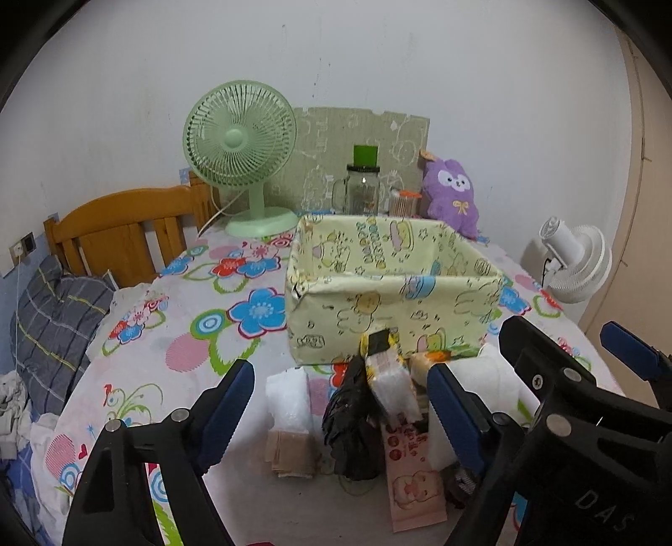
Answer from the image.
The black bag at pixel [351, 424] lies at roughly 0.14 meters from the camera.
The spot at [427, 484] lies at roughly 0.13 meters from the camera.
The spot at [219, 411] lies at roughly 0.08 meters from the camera.
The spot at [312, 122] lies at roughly 0.54 meters from the camera.
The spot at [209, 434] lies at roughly 0.07 meters from the camera.
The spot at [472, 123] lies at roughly 0.53 meters from the camera.
